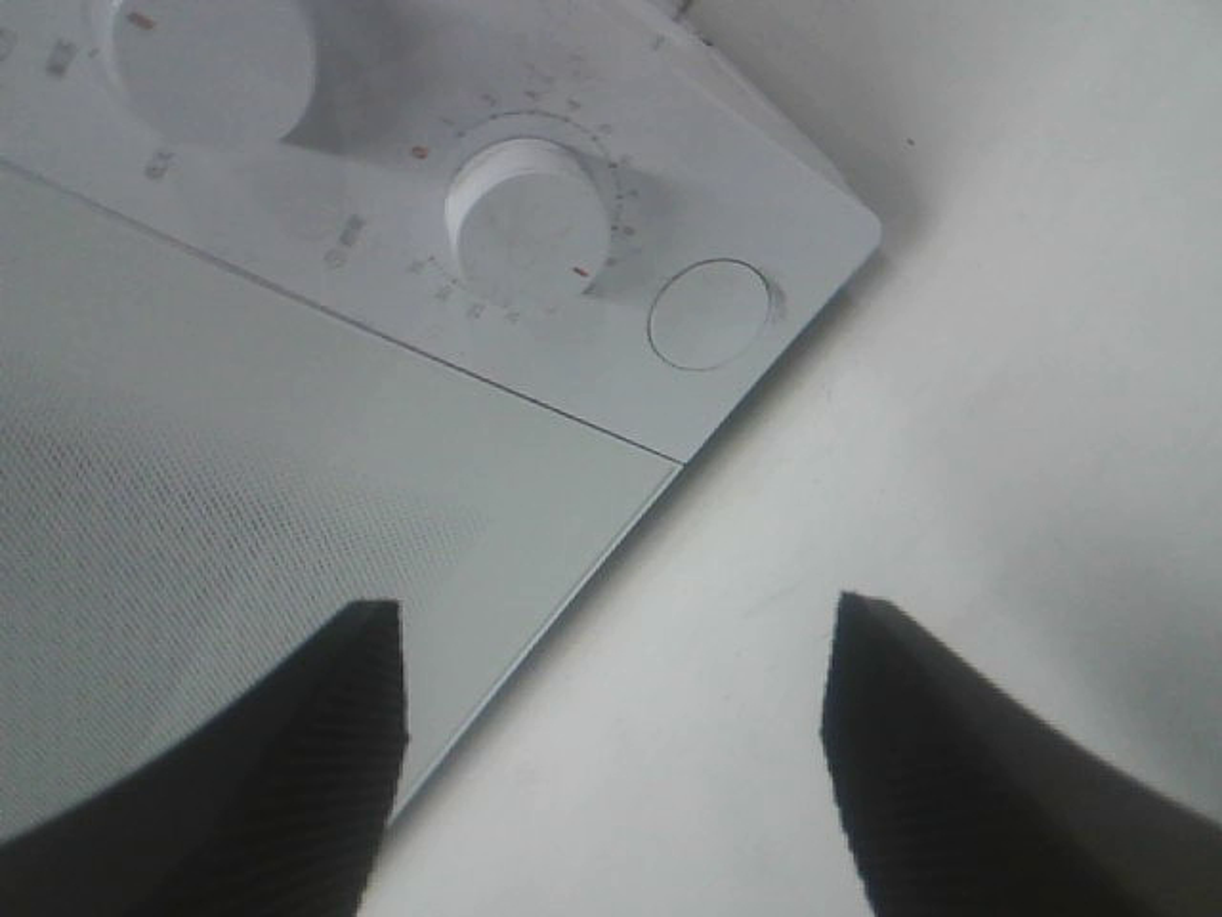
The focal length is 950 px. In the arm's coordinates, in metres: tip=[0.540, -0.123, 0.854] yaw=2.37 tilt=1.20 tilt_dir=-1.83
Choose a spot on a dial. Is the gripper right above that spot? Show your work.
Dial: pixel (214, 71)
Spot straight below the gripper: (1084, 800)
Gap right in the image ≈ -0.046 m
Gap up in the image ≈ 0.117 m
Image right, in the arm's axes = (cos(yaw), sin(yaw)) = (cos(2.37), sin(2.37)) = (-0.717, 0.697)
Image up, in the arm's axes = (-sin(yaw), cos(yaw)) = (-0.697, -0.717)
Move = gap right × image right + gap up × image up = -0.046 × (-0.717, 0.697) + 0.117 × (-0.697, -0.717) = (-0.049, -0.116) m
New position = tip + move = (0.540, -0.123) + (-0.049, -0.116) = (0.491, -0.239) m
Distance to move = √((-0.049)² + (-0.116)²) = 0.126 m
Lined up (within 0.02 m)? 0.126 ≥ 0.02, so no
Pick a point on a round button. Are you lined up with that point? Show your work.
Round button: pixel (711, 314)
Spot straight below the gripper: (1084, 800)
Gap right in the image ≈ -0.047 m
Gap up in the image ≈ 0.129 m
Image right, in the arm's axes = (cos(yaw), sin(yaw)) = (cos(2.37), sin(2.37)) = (-0.717, 0.697)
Image up, in the arm's axes = (-sin(yaw), cos(yaw)) = (-0.697, -0.717)
Move = gap right × image right + gap up × image up = -0.047 × (-0.717, 0.697) + 0.129 × (-0.697, -0.717) = (-0.056, -0.125) m
New position = tip + move = (0.540, -0.123) + (-0.056, -0.125) = (0.484, -0.248) m
Distance to move = √((-0.056)² + (-0.125)²) = 0.137 m
Lined up (within 0.02 m)? 0.137 ≥ 0.02, so no
